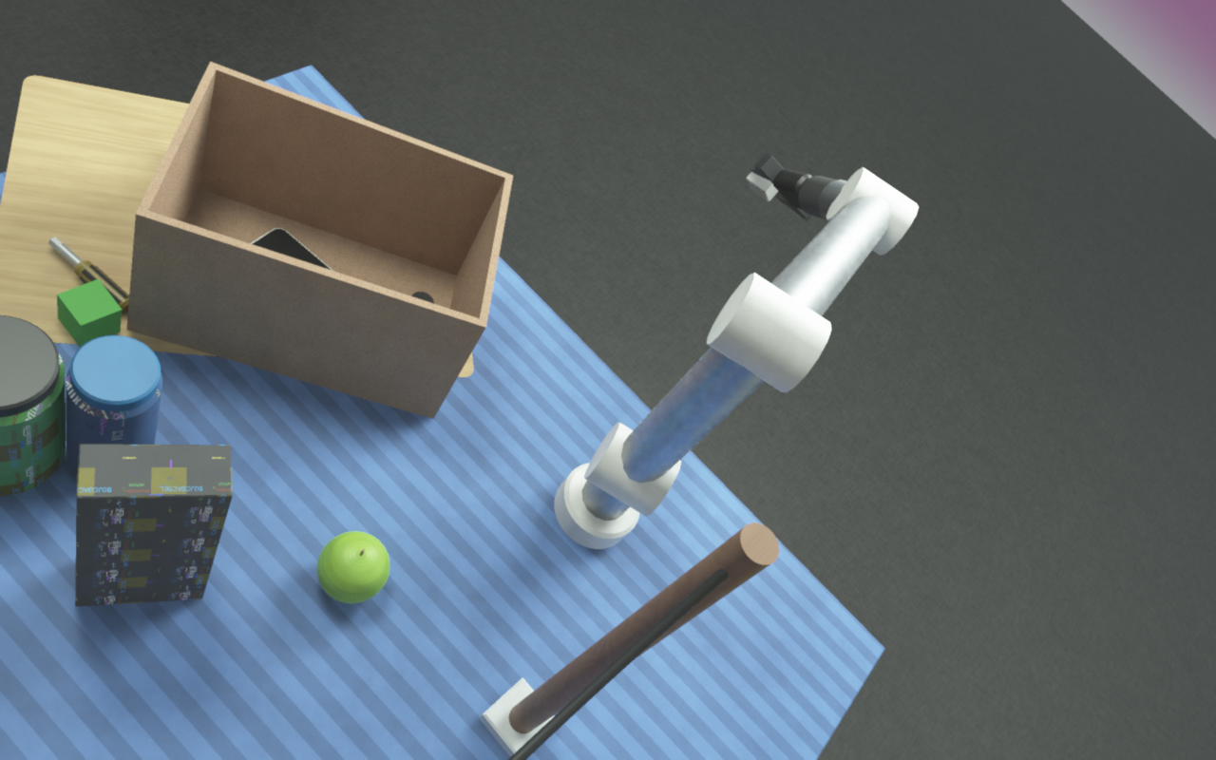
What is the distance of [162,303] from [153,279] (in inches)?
1.28

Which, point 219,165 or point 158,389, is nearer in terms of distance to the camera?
point 158,389

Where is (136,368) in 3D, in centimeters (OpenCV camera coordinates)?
(-36.3, -0.9, 75.7)

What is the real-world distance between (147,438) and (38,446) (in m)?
0.078

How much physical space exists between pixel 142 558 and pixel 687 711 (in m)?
0.519

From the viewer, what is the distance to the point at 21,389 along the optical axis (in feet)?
2.340

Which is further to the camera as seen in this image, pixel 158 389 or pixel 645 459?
pixel 645 459

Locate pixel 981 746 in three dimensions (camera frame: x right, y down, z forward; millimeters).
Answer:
(790, 774, 2079)

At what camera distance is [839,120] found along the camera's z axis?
315.1cm

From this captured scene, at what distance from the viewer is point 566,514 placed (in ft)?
3.252

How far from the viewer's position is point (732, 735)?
96.8 cm

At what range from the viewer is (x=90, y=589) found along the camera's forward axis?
0.760 meters

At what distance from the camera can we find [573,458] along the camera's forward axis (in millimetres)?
1062

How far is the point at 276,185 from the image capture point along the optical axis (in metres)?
1.027

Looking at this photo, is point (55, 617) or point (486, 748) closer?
point (55, 617)

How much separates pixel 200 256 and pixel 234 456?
0.189m

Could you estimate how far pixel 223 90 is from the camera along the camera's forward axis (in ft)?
3.054
